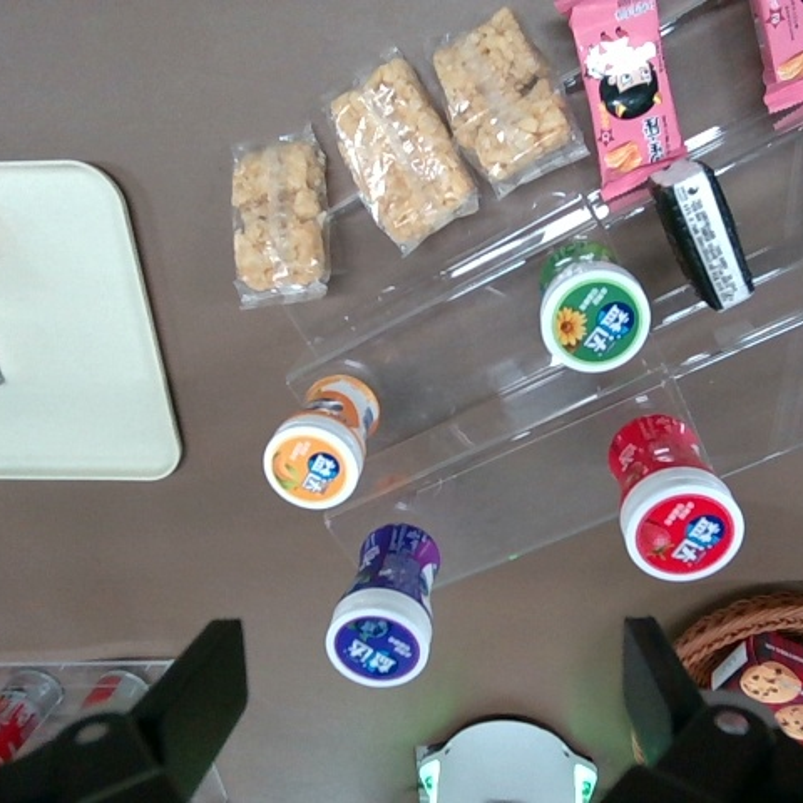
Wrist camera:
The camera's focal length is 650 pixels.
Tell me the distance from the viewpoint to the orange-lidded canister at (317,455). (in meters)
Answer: approximately 0.365 m
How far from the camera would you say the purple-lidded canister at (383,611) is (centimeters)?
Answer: approximately 33.0 cm
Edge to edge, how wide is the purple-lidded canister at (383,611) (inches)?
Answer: approximately 1.9 in
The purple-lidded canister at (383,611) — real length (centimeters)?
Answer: approximately 9.4 cm
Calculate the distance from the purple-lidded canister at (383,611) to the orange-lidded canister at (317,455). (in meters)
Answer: approximately 0.095 m
